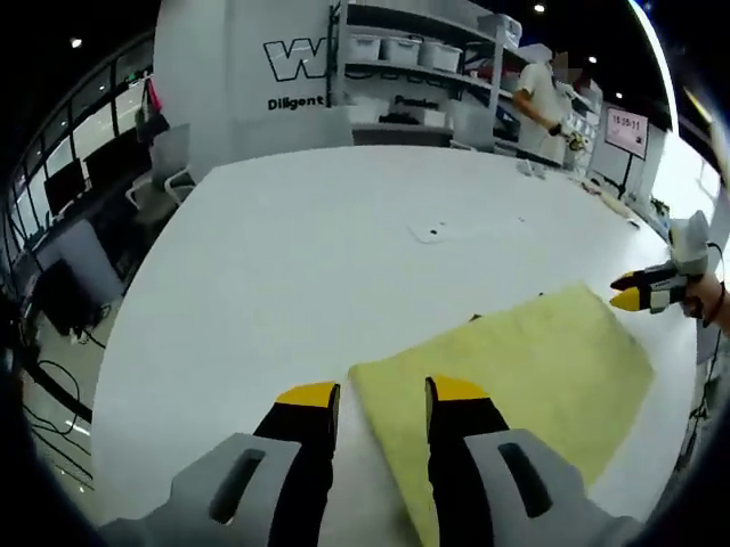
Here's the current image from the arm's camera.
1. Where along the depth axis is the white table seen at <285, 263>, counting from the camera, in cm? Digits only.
28.6
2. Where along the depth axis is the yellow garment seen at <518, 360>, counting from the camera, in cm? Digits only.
18.9
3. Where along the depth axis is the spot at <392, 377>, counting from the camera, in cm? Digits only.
18.1
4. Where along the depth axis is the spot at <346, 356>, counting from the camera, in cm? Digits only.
19.8
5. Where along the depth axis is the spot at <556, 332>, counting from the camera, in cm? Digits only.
20.9
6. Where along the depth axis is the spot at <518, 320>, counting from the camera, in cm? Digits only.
22.4
